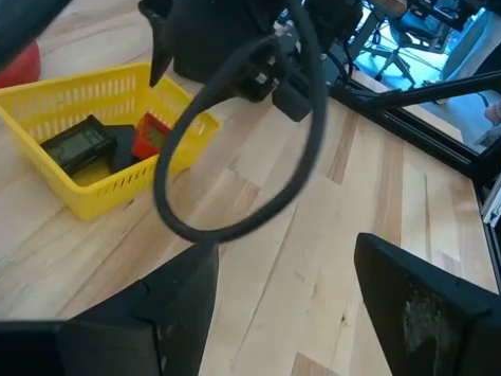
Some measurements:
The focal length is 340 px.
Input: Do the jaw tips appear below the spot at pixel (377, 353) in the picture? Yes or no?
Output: no
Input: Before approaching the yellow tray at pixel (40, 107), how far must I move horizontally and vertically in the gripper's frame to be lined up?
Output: left: 0.194 meters, then up: 0.022 meters
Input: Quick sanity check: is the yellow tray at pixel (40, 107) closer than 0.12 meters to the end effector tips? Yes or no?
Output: no
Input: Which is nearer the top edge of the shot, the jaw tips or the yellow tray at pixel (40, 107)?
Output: the yellow tray at pixel (40, 107)
